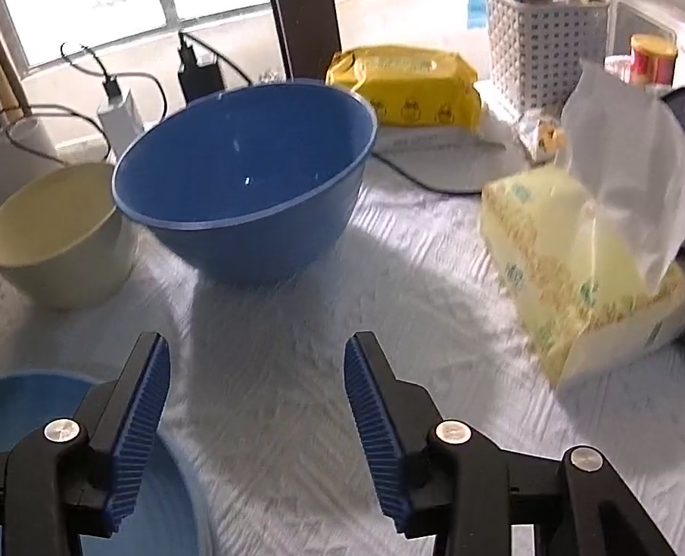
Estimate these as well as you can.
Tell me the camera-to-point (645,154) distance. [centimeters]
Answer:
18.7 cm.
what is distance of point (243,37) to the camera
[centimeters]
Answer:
170.9 cm.
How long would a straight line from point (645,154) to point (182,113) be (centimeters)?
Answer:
29.9 cm.
